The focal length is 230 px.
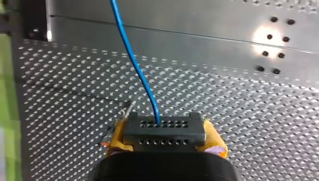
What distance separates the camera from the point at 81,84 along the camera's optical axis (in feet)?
1.572

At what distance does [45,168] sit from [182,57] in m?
0.429

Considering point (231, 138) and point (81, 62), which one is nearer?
point (81, 62)

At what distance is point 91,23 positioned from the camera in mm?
434

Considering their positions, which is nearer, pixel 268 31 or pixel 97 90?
pixel 268 31

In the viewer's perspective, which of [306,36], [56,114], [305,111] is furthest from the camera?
[56,114]

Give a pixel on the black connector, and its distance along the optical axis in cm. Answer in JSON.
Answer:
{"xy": [164, 133], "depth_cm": 11.2}

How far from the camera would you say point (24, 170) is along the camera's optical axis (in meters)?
0.568

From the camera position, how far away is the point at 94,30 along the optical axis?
438mm

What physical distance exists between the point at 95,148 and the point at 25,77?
21.7 cm

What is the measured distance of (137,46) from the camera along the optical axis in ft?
1.451

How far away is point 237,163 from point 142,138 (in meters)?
0.457

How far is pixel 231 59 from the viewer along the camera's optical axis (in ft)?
1.433

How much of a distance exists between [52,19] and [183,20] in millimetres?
252

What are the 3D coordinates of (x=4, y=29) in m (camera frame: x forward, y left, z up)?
(0.450, 0.311, 0.133)

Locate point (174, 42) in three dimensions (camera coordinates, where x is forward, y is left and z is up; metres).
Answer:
(0.433, -0.028, 0.105)

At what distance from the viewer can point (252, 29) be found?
1.362ft

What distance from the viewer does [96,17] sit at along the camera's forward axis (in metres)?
0.429
